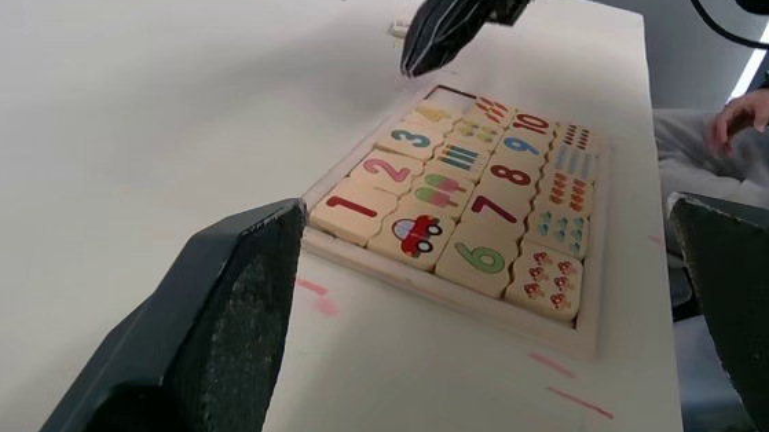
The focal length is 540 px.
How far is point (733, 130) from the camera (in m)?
0.915
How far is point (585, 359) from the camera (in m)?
0.188
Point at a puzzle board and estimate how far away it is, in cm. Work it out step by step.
Position in the image: (468, 205)
Endpoints: (351, 151), (603, 251)
Size in the image = √((603 − 351)² + (251 − 151)²) = 271 px
Actual size ≈ 12.9 cm
Depth = focal length × actual size ÷ size in the image = 540 × 12.9 ÷ 271 = 25.7 cm
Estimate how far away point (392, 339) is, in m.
0.176
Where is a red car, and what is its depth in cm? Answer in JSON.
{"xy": [416, 233], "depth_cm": 22.2}
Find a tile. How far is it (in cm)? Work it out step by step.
Position in the image: (388, 172)
Endpoints: (360, 163), (413, 179)
Size in the image = √((413 − 360)² + (179 − 163)²) = 55 px
Actual size ≈ 2.7 cm
Depth = focal length × actual size ÷ size in the image = 540 × 2.7 ÷ 55 = 26.5 cm
